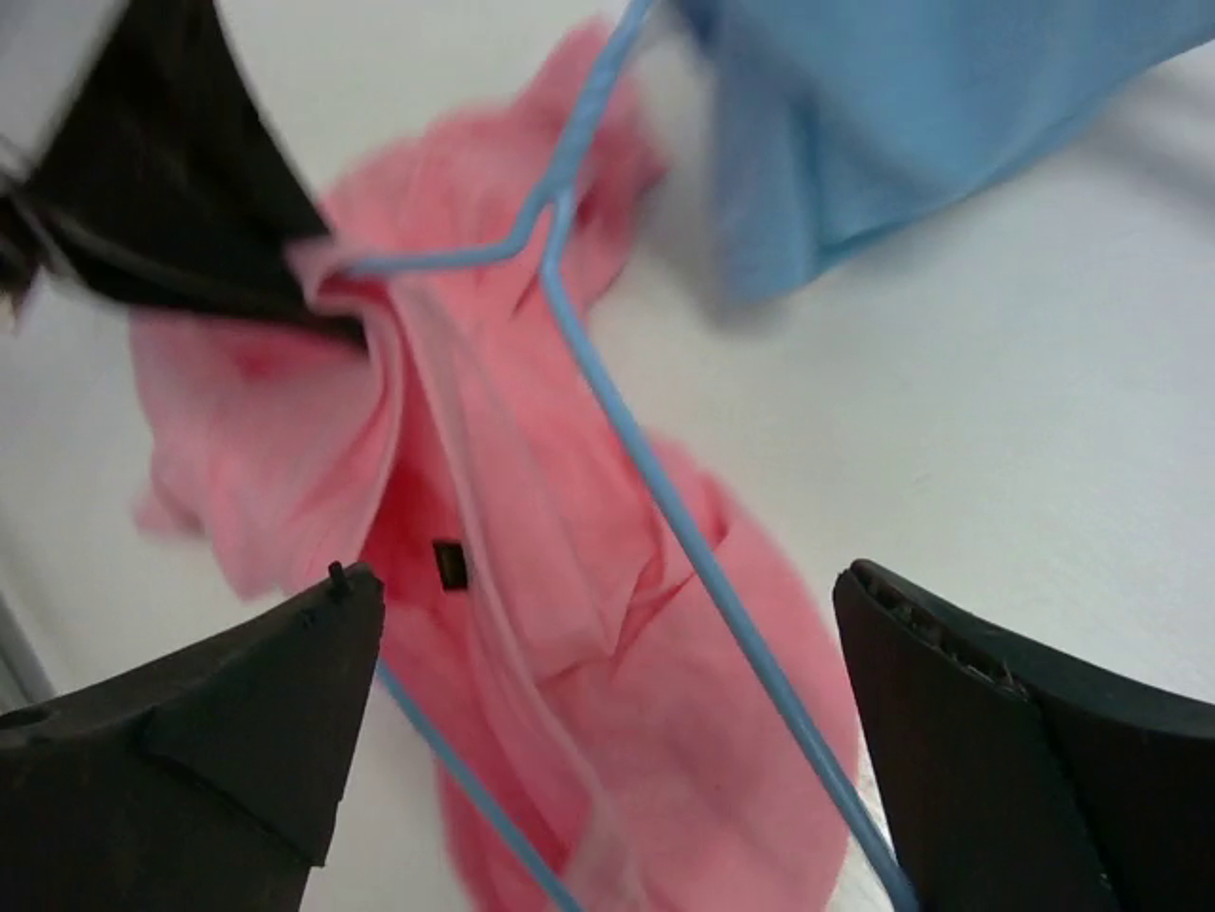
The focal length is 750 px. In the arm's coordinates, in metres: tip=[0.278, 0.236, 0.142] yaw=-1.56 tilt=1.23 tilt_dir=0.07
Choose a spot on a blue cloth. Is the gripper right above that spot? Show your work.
Blue cloth: pixel (866, 113)
Spot straight below the gripper: (681, 662)
Offset right in the image ≈ 0.079 m
Offset up in the image ≈ 0.162 m
Image right, in the arm's axes = (cos(yaw), sin(yaw)) = (cos(-1.56), sin(-1.56)) = (0.011, -1.000)
Image up, in the arm's axes = (-sin(yaw), cos(yaw)) = (1.000, 0.011)
Move = offset right × image right + offset up × image up = 0.079 × (0.011, -1.000) + 0.162 × (1.000, 0.011) = (0.163, -0.077) m
Goal = tip + move = (0.278, 0.236) + (0.163, -0.077) = (0.441, 0.159) m
Distance to move = √(0.163² + (-0.077)²) = 0.180 m
Lined up (within 0.02 m)? 0.180 ≥ 0.02, so no
